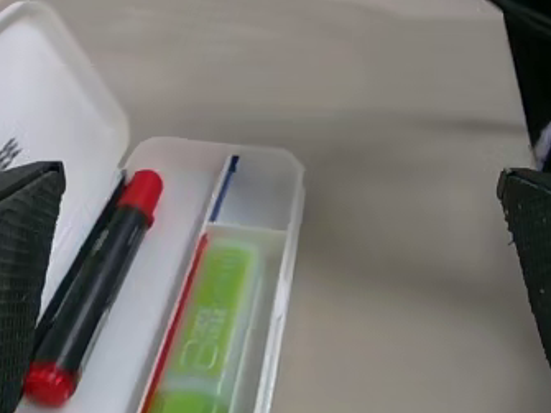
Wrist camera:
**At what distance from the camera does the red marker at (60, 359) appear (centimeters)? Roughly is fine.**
22 cm.

